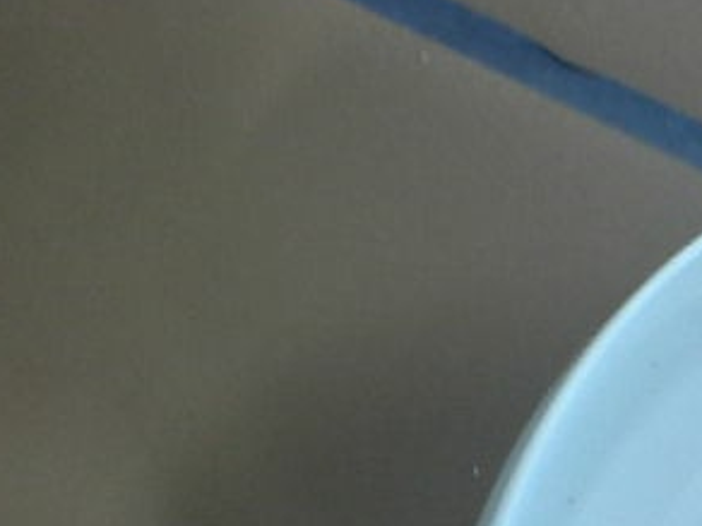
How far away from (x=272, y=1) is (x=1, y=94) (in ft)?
0.170

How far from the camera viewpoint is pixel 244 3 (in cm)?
20.5

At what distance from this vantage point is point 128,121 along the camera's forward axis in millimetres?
199

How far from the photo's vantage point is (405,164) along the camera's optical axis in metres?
0.216

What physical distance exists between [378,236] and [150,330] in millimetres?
47

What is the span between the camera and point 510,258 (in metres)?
0.225

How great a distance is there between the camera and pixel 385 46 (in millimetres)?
214

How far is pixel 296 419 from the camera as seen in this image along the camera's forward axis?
0.695 feet

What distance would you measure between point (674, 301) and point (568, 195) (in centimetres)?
5.6

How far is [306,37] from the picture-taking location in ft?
0.685

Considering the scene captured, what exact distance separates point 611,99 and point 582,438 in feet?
0.278

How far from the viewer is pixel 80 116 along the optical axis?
197 millimetres

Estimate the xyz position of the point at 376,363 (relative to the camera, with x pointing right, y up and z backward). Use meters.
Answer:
(0.005, -0.019, -0.217)

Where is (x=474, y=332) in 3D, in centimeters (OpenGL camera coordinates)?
(2.5, -1.4, -22.3)

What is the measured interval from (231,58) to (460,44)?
0.151 ft

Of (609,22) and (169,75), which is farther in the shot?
(609,22)

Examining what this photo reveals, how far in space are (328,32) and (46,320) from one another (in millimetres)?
74

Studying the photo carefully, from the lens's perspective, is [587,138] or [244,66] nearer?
[244,66]

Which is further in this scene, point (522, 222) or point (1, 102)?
point (522, 222)

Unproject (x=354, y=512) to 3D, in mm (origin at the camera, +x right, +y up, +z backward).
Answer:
(1, -48, -217)

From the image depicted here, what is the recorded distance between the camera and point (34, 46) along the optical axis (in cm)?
19.4
